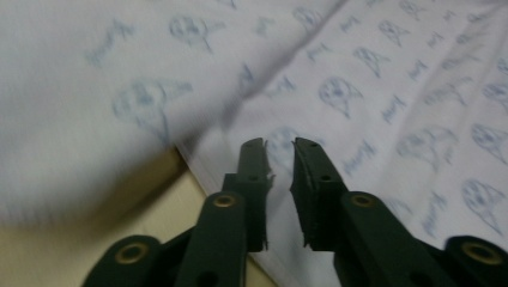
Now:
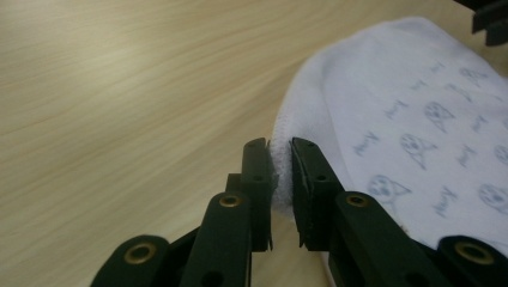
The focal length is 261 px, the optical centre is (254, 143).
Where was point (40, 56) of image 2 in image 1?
out of view
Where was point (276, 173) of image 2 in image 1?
moved
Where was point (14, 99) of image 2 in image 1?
out of view
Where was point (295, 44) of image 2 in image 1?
out of view
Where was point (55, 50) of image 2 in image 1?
out of view
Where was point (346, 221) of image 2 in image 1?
on the gripper
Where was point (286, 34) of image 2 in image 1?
out of view
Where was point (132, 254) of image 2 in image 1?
on the gripper
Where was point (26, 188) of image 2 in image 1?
out of view
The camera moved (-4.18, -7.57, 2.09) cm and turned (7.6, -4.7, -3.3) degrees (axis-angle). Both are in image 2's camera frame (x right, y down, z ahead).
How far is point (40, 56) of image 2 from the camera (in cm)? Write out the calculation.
In image 1: out of view, so can't triangulate
Estimated depth ≈ 17.9 cm
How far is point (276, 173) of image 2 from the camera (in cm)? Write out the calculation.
In image 1: it moved, so can't triangulate
Estimated depth ≈ 10.3 cm
